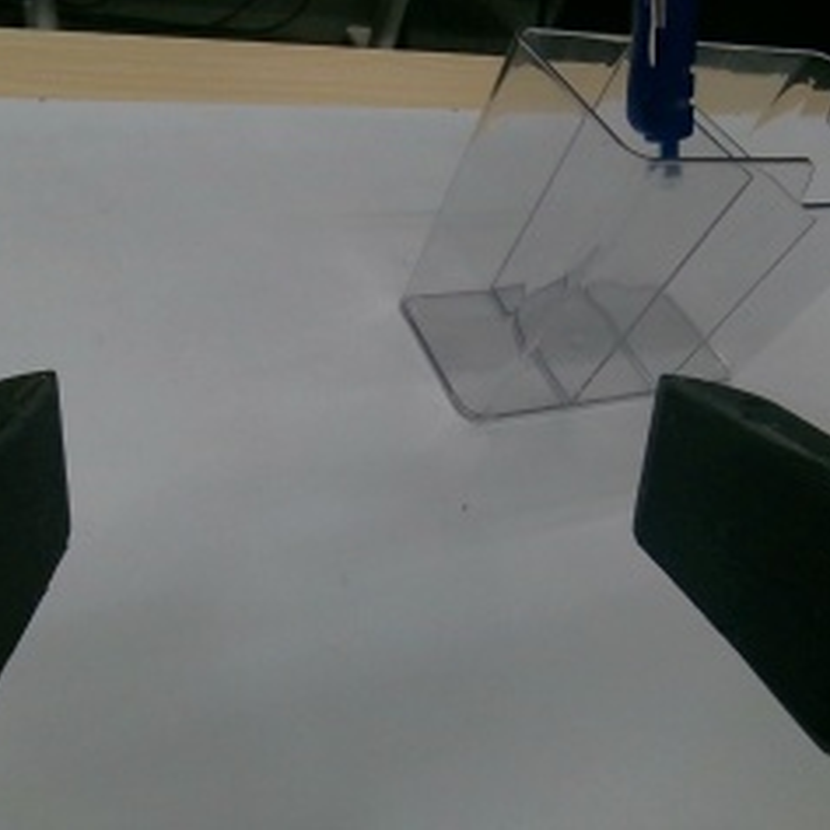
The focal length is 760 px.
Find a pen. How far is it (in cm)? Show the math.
Position in the image: (660, 71)
Edges: (628, 72), (691, 75)
Size in pixels = √((691 − 628)² + (75 − 72)²) = 63 px
True size ≈ 1.6 cm
Distance from the camera = focal length × true size ÷ size in pixels = 760 × 1.6 ÷ 63 = 19.3 cm
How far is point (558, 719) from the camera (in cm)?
19.3
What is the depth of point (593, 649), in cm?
20.7
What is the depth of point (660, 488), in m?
0.10
